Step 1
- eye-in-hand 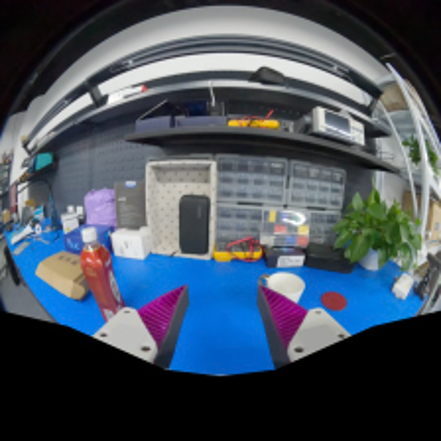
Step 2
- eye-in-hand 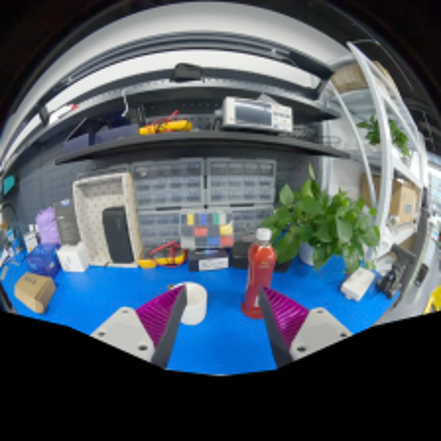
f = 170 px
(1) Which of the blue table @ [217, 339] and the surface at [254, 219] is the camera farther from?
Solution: the surface at [254, 219]
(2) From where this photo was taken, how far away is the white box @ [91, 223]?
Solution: around 57.5 cm
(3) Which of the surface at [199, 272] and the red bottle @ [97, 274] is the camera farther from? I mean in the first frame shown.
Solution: the surface at [199, 272]
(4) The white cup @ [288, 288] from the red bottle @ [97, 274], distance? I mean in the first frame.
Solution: around 41.7 cm
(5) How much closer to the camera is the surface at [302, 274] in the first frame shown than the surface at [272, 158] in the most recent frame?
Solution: 27.2 cm
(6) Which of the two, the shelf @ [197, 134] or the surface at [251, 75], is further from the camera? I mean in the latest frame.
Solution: the surface at [251, 75]
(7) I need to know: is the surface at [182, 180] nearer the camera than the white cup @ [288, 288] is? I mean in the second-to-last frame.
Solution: no
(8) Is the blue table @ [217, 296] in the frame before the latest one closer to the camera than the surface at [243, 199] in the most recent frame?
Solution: yes
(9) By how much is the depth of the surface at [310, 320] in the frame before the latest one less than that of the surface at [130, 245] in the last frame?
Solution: 48.9 cm
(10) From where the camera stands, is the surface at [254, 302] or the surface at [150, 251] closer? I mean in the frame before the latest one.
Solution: the surface at [254, 302]
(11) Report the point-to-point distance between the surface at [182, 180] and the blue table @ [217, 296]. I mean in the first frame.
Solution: around 43.5 cm
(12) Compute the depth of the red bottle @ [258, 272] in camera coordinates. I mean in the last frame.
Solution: around 34.5 cm
